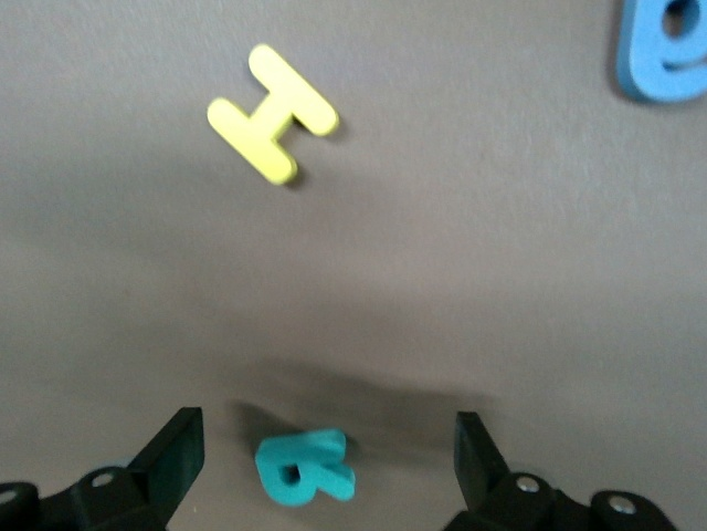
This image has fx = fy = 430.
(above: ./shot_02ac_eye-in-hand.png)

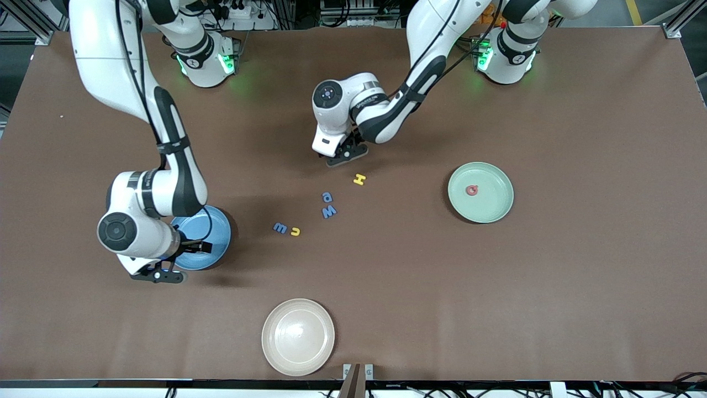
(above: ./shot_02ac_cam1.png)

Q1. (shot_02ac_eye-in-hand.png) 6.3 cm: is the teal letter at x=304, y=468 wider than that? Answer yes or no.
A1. No.

